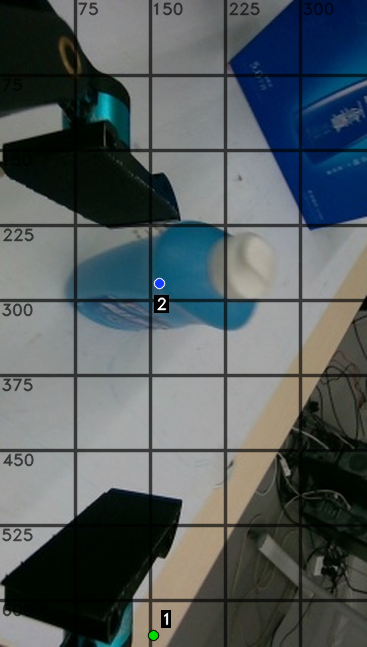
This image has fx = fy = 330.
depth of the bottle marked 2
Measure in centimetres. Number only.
19
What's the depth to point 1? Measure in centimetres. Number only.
35
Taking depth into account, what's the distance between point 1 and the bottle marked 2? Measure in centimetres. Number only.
40
